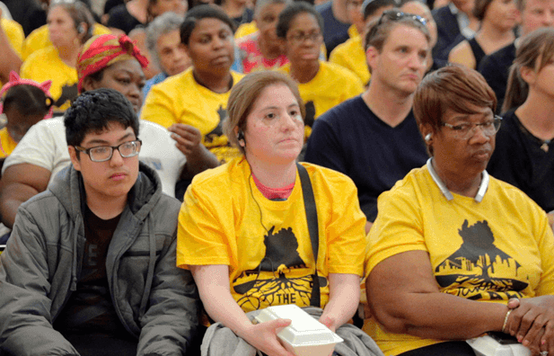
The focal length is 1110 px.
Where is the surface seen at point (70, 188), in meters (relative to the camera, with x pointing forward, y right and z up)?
(3.09, -0.58, -0.03)

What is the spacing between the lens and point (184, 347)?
2929 mm

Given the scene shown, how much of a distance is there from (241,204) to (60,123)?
44.2 inches

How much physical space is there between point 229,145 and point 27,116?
0.82m

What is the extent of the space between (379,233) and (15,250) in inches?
40.1

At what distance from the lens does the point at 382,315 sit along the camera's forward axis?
3174 mm

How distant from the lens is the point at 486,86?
10.6 feet

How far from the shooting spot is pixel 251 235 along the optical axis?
306 cm

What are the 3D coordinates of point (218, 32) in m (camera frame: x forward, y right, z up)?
(4.47, -0.23, 0.58)

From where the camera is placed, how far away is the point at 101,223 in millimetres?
3111

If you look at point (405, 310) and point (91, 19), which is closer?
point (405, 310)

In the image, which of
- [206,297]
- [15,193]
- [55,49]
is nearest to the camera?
[206,297]

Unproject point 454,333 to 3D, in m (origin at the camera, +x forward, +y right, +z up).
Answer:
(3.07, 0.49, -0.43)

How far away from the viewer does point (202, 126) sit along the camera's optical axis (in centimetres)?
440

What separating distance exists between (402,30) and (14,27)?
10.5ft

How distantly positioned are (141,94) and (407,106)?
110 cm

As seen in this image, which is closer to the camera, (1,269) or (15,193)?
(1,269)

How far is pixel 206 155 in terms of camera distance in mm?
3987

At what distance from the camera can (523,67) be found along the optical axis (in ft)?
13.5

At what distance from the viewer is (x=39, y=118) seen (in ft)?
14.6

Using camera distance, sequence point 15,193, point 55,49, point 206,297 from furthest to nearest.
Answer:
1. point 55,49
2. point 15,193
3. point 206,297

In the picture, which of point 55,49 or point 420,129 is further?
point 55,49

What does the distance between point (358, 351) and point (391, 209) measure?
45 centimetres
